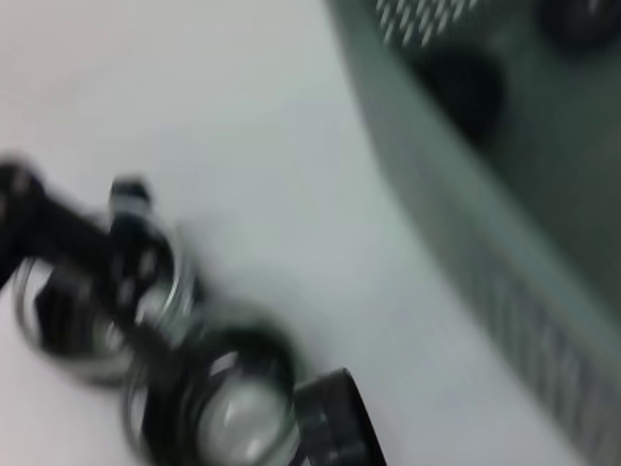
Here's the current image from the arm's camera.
[request] Along the viewing direction, how far away is the spot at [195, 201]?
a) 27 inches
b) 19 inches
[reply] b
[request] From where this photo was taken, how far away is the spot at [604, 101]?
a) 18 inches
b) 33 inches
c) 60 inches
[reply] a
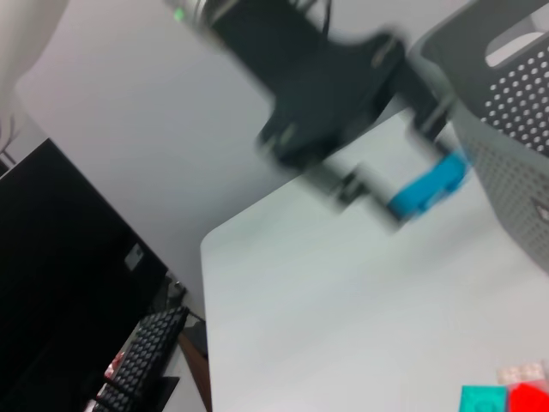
[request] Along the viewing direction, how far away is the spot at [361, 312]?
a) 13 inches
b) 20 inches
[reply] b
[request] From where this photo was taken, how far away is the spot at [240, 184]?
a) 9 inches
b) 15 inches
c) 22 inches
d) 35 inches
[reply] d
